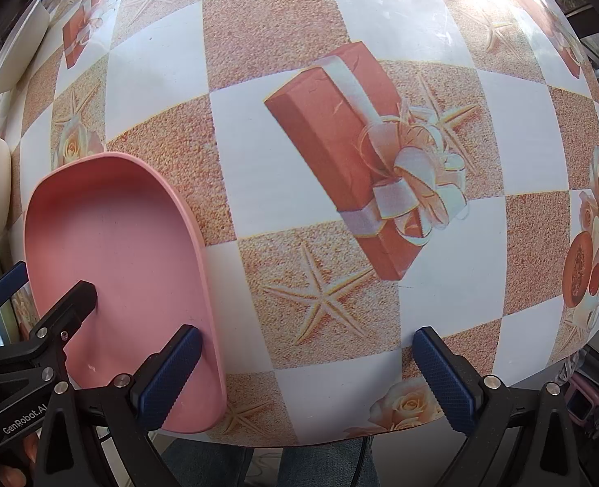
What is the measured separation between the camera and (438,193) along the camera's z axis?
0.097 meters

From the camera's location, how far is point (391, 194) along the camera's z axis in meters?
0.099

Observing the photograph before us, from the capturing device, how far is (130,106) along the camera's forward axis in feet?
0.321

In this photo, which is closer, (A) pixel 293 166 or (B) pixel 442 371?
(B) pixel 442 371

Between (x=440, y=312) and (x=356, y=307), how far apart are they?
0.146 feet

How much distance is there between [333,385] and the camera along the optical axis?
4.83 inches

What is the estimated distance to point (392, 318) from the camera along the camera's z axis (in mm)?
111

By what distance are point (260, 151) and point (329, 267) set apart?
0.188 ft

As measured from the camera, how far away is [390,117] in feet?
0.304

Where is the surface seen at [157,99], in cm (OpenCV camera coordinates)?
(-7.1, -7.3, 9.6)

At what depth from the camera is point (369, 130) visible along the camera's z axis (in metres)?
0.095

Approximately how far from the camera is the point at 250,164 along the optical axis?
101 millimetres

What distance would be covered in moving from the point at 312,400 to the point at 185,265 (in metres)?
0.103

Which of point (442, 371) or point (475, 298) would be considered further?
point (475, 298)

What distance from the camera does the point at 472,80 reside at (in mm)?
84

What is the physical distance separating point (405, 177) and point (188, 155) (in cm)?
9.6

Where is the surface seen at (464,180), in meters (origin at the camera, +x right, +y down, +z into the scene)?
(0.075, -0.030, 0.095)

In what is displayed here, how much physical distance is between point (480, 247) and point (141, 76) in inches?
7.85

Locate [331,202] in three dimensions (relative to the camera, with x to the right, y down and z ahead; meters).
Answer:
(0.013, -0.017, 0.101)

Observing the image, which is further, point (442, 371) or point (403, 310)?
point (403, 310)

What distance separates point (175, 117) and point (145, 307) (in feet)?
0.331
